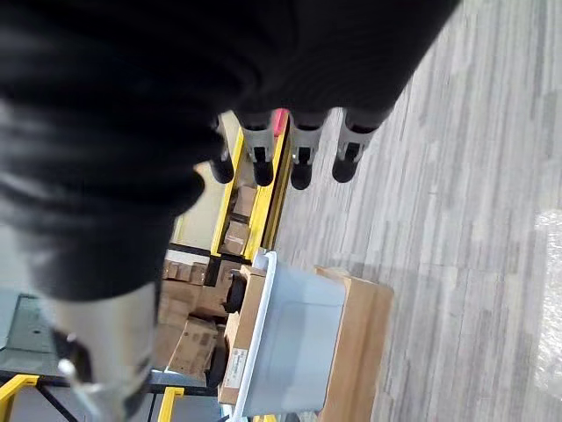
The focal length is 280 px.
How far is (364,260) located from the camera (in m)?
1.19

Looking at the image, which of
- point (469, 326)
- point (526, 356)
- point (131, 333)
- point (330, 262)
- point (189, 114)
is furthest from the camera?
point (330, 262)

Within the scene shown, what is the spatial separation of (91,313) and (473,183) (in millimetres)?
952

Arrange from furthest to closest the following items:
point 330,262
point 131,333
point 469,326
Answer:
1. point 330,262
2. point 469,326
3. point 131,333

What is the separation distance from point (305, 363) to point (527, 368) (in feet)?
1.89

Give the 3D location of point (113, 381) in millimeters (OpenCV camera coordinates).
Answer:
(-63, 65, 115)

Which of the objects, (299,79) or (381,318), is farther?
(381,318)

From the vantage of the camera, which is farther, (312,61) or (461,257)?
(461,257)

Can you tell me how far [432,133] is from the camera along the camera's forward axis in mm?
987

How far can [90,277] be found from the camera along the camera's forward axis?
0.230 ft

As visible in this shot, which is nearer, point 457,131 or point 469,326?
point 469,326

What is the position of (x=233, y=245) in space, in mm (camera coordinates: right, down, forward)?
(-291, 185, 2413)

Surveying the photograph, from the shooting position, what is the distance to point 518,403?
1.764ft

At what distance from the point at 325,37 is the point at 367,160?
4.684ft

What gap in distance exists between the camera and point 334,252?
1.48 meters

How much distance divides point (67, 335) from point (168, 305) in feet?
7.19

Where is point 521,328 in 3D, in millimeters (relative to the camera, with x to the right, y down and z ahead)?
(536, 217, 570)

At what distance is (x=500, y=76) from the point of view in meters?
0.77

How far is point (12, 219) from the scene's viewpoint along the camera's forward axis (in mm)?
61

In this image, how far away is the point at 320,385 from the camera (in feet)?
3.08

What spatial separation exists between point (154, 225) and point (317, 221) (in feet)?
5.84

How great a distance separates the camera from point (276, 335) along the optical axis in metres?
0.90

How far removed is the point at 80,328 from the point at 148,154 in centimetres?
5.6
